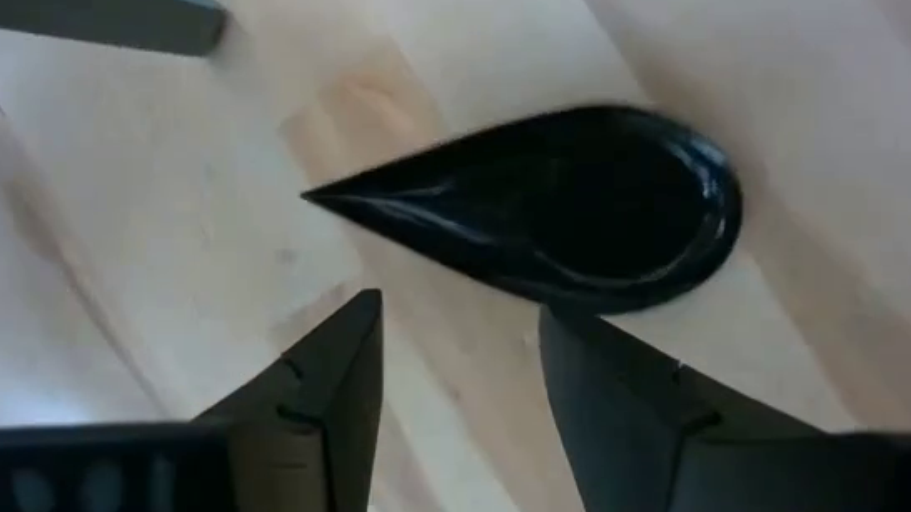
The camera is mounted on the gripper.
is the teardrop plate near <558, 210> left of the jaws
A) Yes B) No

B

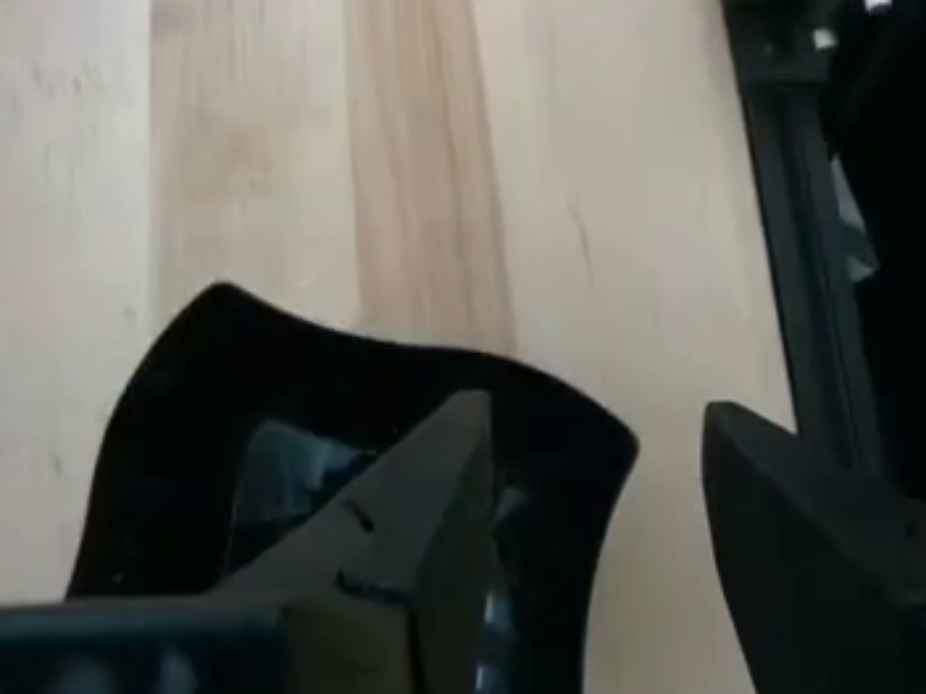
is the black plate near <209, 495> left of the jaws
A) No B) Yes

B

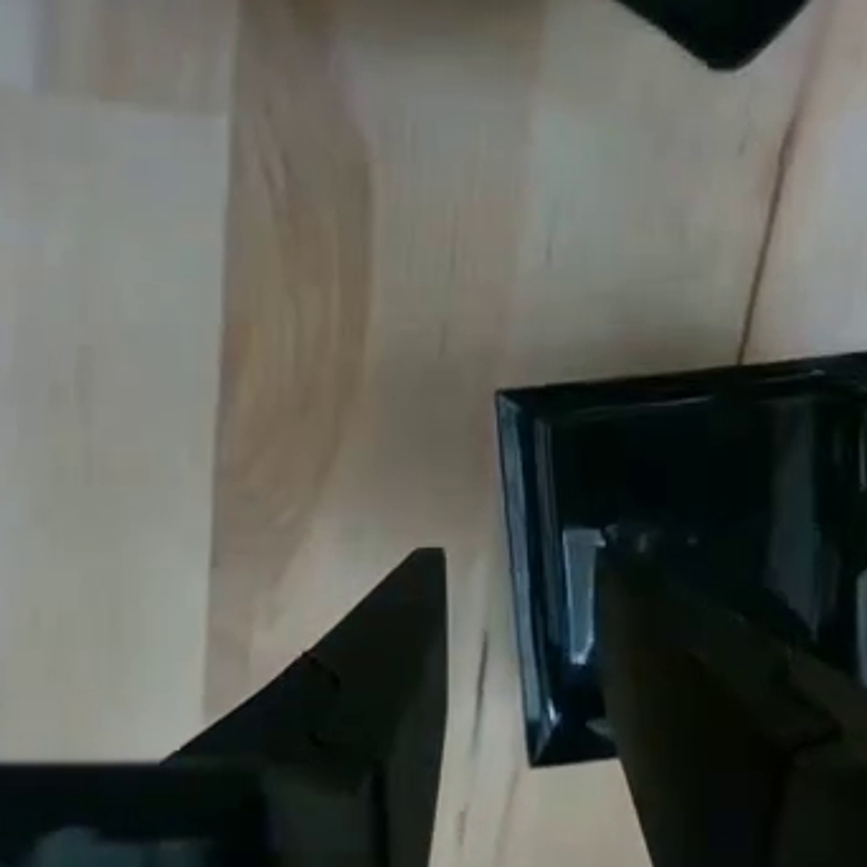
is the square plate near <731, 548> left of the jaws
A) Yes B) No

B

